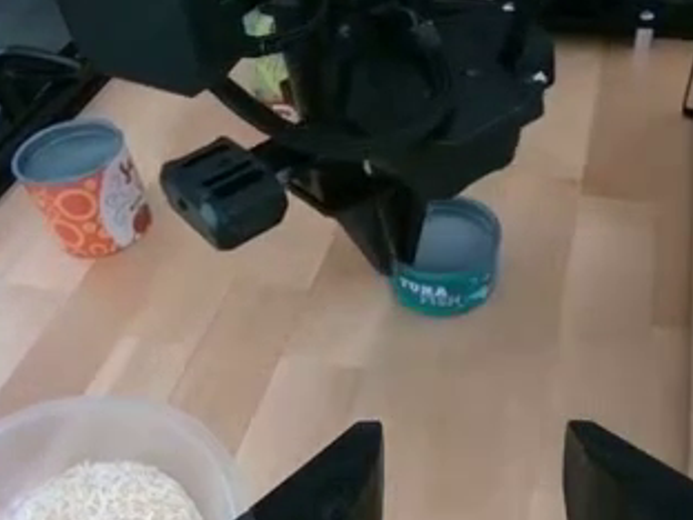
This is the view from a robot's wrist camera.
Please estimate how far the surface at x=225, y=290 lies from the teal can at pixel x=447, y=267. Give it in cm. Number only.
13.4

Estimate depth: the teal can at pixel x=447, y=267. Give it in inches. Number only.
14.8

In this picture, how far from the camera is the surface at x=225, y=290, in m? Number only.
0.427

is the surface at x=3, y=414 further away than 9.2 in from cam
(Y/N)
Y

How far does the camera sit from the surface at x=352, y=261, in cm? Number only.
43.1

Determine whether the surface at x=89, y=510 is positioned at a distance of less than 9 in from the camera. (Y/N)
N

